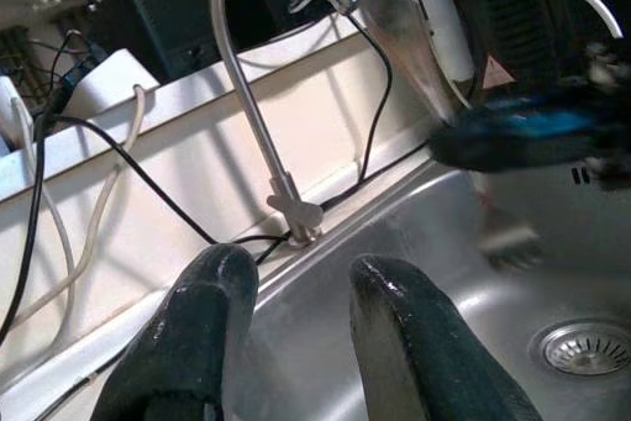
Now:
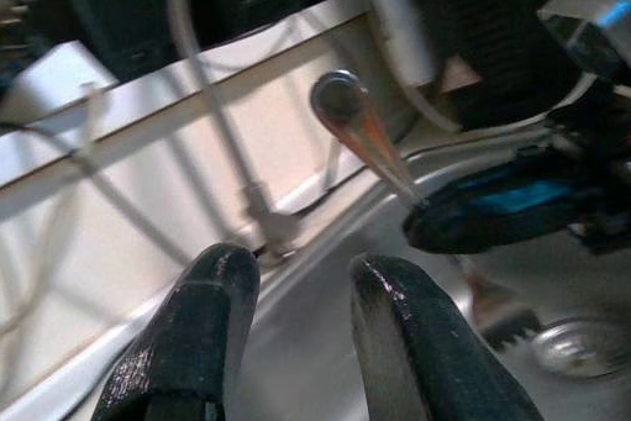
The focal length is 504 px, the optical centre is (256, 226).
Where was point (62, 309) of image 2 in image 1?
[109, 274]
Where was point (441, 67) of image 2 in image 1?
[478, 65]
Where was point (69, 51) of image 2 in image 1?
[121, 57]
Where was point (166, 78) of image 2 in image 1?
[208, 76]
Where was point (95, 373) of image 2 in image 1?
[135, 330]
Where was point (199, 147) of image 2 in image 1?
[237, 138]
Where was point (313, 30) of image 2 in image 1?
[354, 27]
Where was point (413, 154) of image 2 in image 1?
hidden
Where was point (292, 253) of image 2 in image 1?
[313, 239]
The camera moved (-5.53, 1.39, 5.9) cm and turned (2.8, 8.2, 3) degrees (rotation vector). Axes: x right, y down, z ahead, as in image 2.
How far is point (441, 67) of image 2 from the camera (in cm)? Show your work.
Same point in image 1: (478, 65)
Lens distortion: small
Without the rotation = (478, 65) rotated by (-2.8, -8.2, -3) degrees = (387, 90)
Disparity in x = 387 - 441 = -54 px
Pixels from centre = 387 - 256 = 131 px
Depth = (focal length * move right - pixels from centre * move ahead) / disparity = (504 * (-5.53) - 131 * 5.9) / (-54) = (-2787.12 - 772.9) / (-54) = -3560.02 / (-54) = 65.9 cm
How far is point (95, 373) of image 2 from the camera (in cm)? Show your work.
Same point in image 1: (135, 330)
Lens distortion: small
Without the rotation = (135, 330) rotated by (-2.8, -8.2, -3) degrees = (60, 370)
Disparity in x = 60 - 95 = -35 px
Pixels from centre = 60 - 256 = -196 px
Depth = (focal length * move right - pixels from centre * move ahead) / disparity = (504 * (-5.53) - (-196) * 5.9) / (-35) = (-2787.12 - (-1156.4)) / (-35) = -1630.72 / (-35) = 46.6 cm
